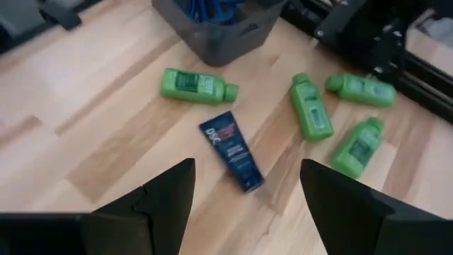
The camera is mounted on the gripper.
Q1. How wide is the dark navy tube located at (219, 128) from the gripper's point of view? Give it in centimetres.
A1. 4 centimetres

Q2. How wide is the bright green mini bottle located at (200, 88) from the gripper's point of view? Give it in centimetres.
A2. 4 centimetres

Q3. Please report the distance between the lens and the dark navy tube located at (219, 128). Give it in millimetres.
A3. 303 millimetres

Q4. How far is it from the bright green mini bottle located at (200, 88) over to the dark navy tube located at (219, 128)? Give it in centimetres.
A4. 6 centimetres

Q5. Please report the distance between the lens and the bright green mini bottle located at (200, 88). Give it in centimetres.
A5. 30 centimetres

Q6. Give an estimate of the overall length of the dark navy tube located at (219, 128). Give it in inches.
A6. 4 inches

